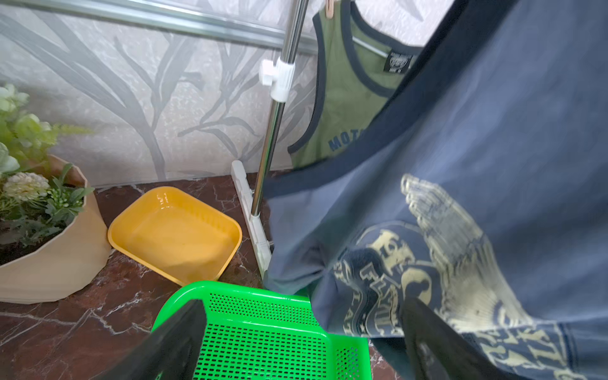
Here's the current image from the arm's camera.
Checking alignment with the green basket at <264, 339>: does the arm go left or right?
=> Left.
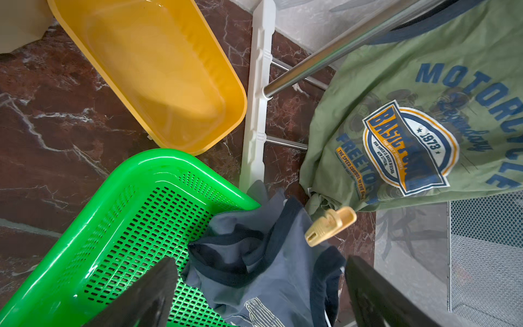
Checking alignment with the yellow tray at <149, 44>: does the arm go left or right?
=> Left.
